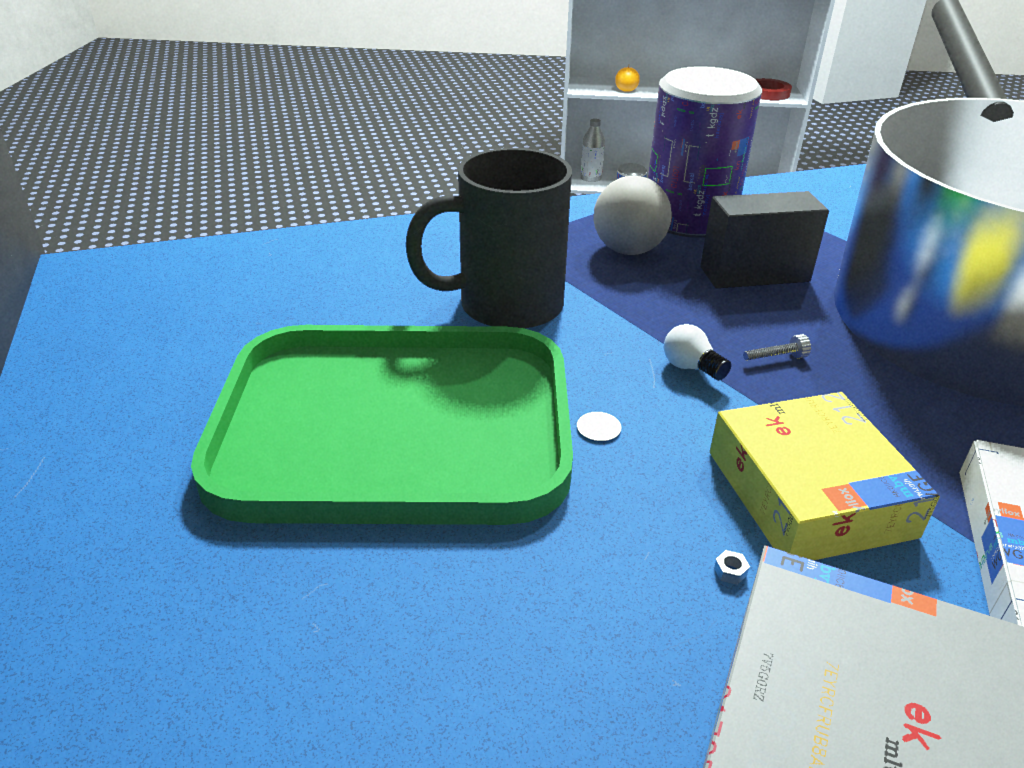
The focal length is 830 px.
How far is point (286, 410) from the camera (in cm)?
46.5
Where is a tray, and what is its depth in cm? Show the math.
Position in the image: (389, 427)
Opposite edges: (207, 423), (569, 425)
Apparent span = sqrt((569 - 207)**2 + (425 - 423)**2) = 362 px
Physical span ~ 19.0 cm
Depth = focal length * physical span / apparent span = 830 * 19.0 / 362 = 43.6 cm
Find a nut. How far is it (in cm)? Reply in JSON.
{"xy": [734, 562], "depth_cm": 38.2}
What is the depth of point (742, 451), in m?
0.408
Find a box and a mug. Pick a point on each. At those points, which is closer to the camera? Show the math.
Box: at (820, 477), depth ~ 38.9 cm
Mug: at (504, 236), depth ~ 50.1 cm
Depths: 38.9 < 50.1
Closer to the camera: box
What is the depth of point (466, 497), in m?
0.396
